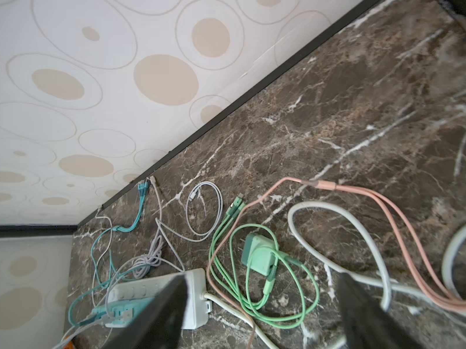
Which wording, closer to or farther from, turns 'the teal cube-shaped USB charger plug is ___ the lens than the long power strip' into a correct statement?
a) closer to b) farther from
a

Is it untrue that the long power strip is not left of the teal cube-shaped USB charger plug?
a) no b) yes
b

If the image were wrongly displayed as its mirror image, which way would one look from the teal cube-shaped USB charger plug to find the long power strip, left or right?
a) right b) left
a

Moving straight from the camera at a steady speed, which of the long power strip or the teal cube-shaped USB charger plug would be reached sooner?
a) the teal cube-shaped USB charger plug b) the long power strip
a

